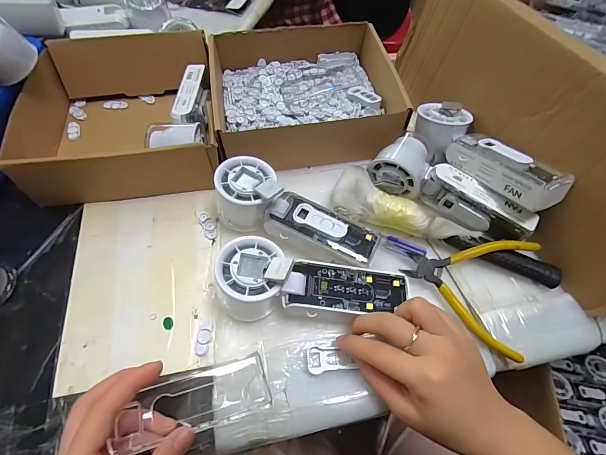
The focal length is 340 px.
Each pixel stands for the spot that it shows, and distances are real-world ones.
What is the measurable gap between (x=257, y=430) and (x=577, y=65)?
0.389 m

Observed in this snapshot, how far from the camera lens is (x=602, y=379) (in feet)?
2.557

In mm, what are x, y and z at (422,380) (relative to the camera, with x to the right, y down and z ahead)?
(79, 102, 227)

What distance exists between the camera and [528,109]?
0.324 m

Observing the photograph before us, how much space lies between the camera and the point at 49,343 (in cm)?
29.9

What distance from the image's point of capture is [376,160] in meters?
0.355

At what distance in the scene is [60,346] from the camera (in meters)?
0.299

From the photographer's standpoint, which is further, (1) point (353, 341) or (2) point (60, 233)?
(2) point (60, 233)

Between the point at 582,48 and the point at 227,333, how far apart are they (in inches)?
15.06

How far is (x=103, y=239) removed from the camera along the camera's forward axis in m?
0.356

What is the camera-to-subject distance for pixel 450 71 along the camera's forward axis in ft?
1.301

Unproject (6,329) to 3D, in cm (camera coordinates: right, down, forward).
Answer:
(-26.6, 9.1, 30.7)

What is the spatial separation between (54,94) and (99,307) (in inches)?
11.66

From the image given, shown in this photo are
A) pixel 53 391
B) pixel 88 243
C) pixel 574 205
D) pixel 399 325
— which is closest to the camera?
pixel 399 325

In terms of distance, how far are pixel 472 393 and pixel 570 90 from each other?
25.9 cm

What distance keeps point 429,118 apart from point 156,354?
1.151 feet

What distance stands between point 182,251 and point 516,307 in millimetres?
326

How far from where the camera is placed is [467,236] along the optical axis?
0.332 metres

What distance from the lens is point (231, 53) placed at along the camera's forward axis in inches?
17.99

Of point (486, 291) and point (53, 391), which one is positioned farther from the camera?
point (486, 291)

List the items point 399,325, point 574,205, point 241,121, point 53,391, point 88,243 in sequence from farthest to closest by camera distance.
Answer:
1. point 241,121
2. point 88,243
3. point 574,205
4. point 53,391
5. point 399,325

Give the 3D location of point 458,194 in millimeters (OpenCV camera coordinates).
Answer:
(154, -32, 338)

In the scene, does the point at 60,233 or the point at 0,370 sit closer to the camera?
the point at 0,370
